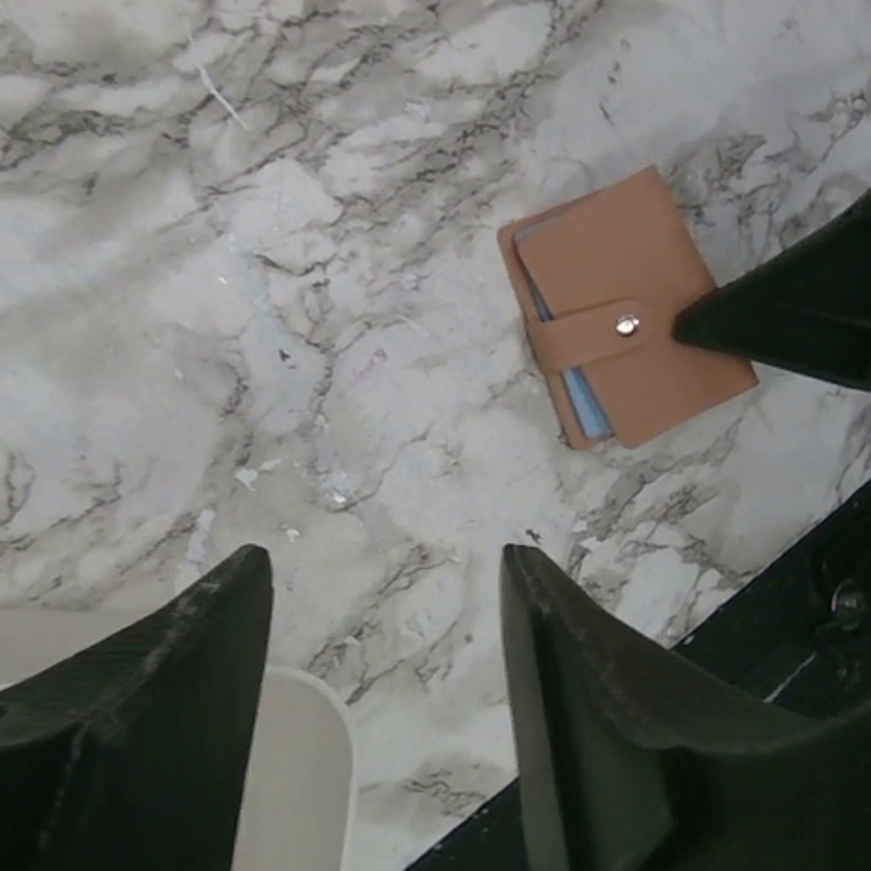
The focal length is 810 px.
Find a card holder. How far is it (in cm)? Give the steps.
Position in the image: (605, 266)
Endpoints: (577, 199), (669, 428)
Apparent span = √((669 - 577)² + (428 - 199)²) = 247 px
True span ≈ 10.8 cm
Depth = focal length × true span / apparent span = 810 × 10.8 / 247 = 35.4 cm
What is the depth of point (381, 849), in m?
0.327
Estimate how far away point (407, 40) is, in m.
0.320
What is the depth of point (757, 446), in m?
0.428
